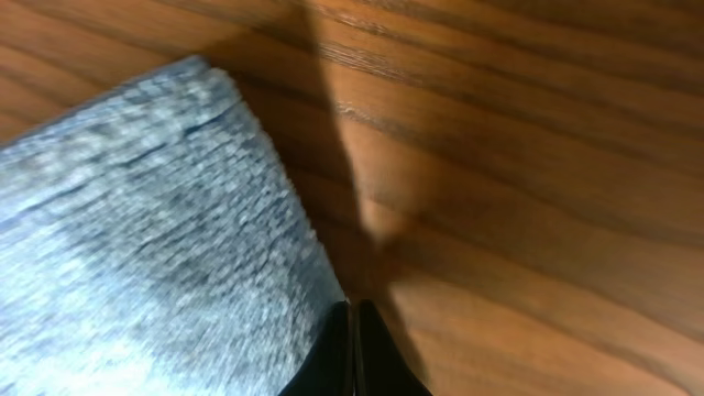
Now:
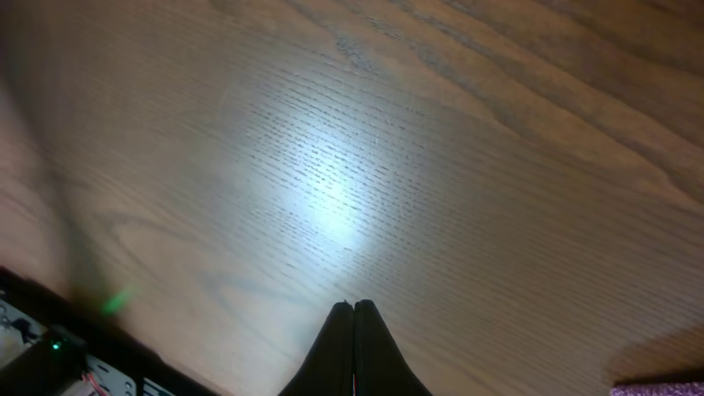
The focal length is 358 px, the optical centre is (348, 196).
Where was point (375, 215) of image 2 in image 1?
out of view
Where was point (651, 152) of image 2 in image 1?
[653, 361]
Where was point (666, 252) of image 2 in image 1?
out of view
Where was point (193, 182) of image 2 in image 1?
out of view
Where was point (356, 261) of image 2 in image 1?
out of view
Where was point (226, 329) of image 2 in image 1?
out of view
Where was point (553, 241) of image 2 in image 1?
out of view
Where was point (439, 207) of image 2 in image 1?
out of view
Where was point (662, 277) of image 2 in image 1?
out of view
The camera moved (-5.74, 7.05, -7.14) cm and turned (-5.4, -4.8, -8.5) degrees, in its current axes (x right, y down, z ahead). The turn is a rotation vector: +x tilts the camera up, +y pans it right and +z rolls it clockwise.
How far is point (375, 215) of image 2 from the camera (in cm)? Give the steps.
Same point in image 1: out of view, so can't triangulate
Estimated depth ≈ 23.1 cm
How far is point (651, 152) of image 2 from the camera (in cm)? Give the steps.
Same point in image 1: (653, 361)
Lens distortion: small
Corrected for the turn = (653, 361) rotated by (5.4, 4.8, 8.5) degrees = (666, 378)
Shift in y = 378 - 152 = 226 px
Pixels from centre = 378 - 196 = 182 px
Depth = (focal length * move down - pixels from centre * move ahead) / shift = (358 * 7.05 - 182 * (-7.14)) / 226 = (2523.9 - (-1299.48)) / 226 = 3823.38 / 226 = 16.9 cm
